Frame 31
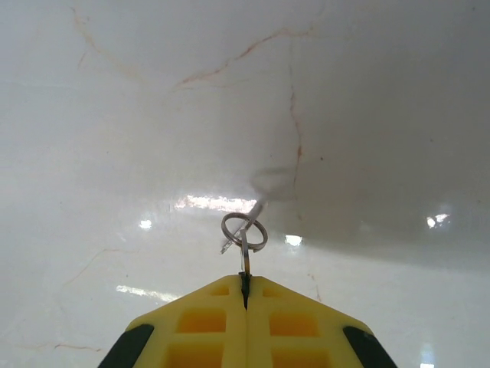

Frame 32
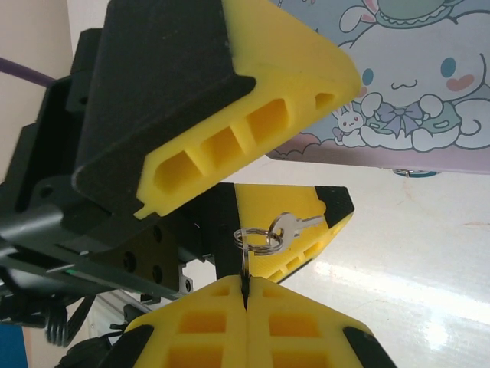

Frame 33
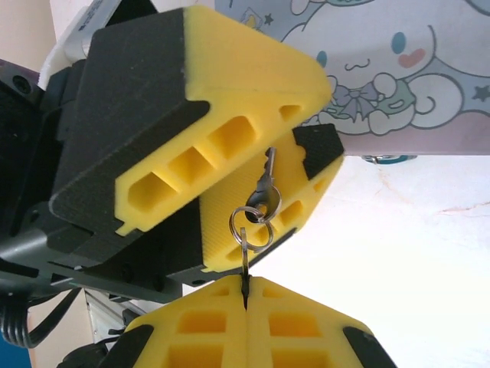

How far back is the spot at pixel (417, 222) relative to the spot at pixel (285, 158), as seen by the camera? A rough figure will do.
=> 9 cm
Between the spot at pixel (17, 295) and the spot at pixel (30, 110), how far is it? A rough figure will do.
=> 7 cm
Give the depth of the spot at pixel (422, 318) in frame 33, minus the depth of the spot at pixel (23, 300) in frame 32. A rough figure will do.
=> 9 cm
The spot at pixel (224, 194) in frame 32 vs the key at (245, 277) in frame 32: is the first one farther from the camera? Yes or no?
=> Yes
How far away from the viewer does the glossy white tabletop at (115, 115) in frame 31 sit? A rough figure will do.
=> 11 cm
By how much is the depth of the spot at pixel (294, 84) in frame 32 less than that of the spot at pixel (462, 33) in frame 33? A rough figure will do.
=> 5 cm
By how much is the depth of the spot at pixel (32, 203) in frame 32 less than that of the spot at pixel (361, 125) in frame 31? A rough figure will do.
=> 3 cm
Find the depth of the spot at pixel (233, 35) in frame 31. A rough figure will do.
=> 9 cm
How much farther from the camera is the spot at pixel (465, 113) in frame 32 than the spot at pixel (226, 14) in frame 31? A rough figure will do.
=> 4 cm
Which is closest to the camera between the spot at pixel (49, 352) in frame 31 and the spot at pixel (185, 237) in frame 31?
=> The spot at pixel (185, 237) in frame 31
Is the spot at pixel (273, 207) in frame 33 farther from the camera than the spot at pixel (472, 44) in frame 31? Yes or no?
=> Yes
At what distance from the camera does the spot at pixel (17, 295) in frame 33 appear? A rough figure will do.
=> 11 cm
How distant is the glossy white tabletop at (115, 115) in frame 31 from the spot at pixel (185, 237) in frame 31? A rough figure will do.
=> 5 cm
